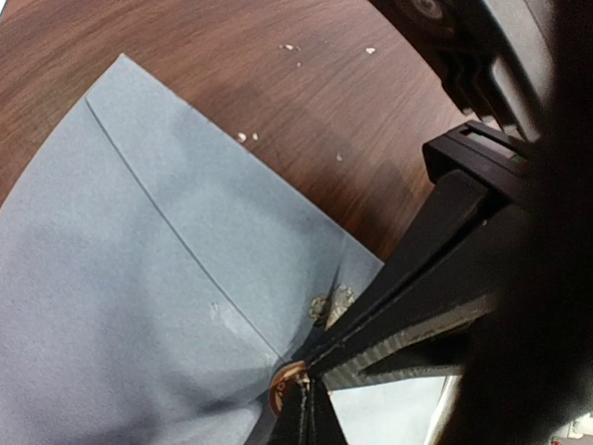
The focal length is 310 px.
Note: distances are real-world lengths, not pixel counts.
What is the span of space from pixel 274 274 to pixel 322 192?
37 mm

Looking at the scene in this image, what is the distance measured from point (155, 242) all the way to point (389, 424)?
0.135 m

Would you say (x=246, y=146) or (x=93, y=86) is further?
(x=246, y=146)

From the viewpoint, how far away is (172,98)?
80 millimetres

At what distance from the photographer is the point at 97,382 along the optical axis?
6.1cm

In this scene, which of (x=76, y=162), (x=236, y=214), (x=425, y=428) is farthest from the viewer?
(x=425, y=428)

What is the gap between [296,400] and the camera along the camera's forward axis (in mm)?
78

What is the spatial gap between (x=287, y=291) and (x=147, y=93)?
75 mm

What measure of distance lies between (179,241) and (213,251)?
1.0 cm

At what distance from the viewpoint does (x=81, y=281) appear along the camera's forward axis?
0.202 feet

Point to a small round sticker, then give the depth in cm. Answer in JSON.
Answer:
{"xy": [280, 387], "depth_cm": 9.0}

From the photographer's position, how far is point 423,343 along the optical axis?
0.099m

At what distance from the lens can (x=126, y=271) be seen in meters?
0.069

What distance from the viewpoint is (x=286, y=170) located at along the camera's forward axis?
0.105m

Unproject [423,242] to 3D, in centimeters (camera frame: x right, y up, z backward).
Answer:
(3.5, -0.3, -8.6)

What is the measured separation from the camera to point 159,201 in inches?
3.00

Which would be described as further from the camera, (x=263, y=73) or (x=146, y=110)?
(x=263, y=73)

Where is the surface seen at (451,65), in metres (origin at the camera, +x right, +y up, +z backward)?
(0.032, 0.036, -0.056)
